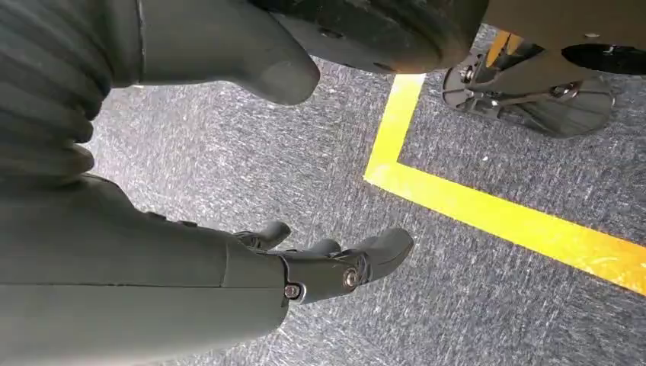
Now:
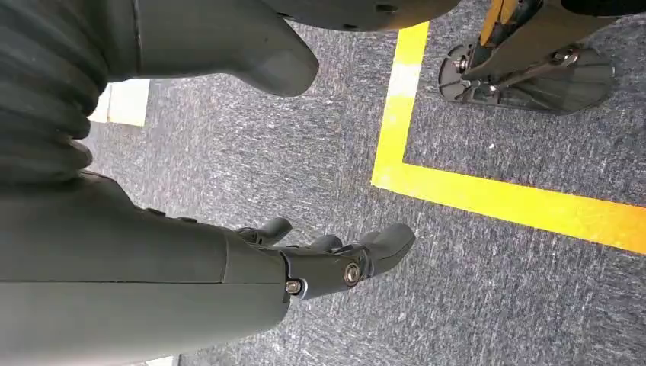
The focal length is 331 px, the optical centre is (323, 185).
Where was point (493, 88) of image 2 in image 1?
[494, 103]
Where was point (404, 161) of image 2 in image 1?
[398, 161]
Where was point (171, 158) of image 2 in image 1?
[168, 125]
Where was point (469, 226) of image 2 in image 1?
[453, 233]
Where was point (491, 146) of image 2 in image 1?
[485, 158]
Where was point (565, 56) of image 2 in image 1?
[565, 90]
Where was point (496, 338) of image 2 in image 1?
[462, 342]
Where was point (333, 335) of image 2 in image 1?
[309, 318]
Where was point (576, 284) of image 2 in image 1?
[544, 301]
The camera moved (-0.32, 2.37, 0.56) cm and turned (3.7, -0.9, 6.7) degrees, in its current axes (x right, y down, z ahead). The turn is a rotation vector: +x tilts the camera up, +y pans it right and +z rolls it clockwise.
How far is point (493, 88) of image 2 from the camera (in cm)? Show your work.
Same point in image 1: (494, 103)
Lens distortion: small
Corrected for the turn = (494, 103) rotated by (-3.7, 0.9, -6.7) degrees = (488, 105)
Parallax in y = 105 - 88 = 17 px
Pixels from centre = 105 - 185 = -80 px
Depth = (focal length * move down - pixels from centre * move ahead) / parallax = (331 * 2.37 - (-80) * 0.56) / 17 = (784.47 - (-44.8)) / 17 = 829.27 / 17 = 48.8 cm
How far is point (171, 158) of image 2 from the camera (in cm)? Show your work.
Same point in image 1: (168, 125)
Lens distortion: small
Corrected for the turn = (168, 125) rotated by (-3.7, 0.9, -6.7) degrees = (171, 165)
Parallax in y = 165 - 158 = 7 px, too small to triangulate
Depth ~ 118.9 cm
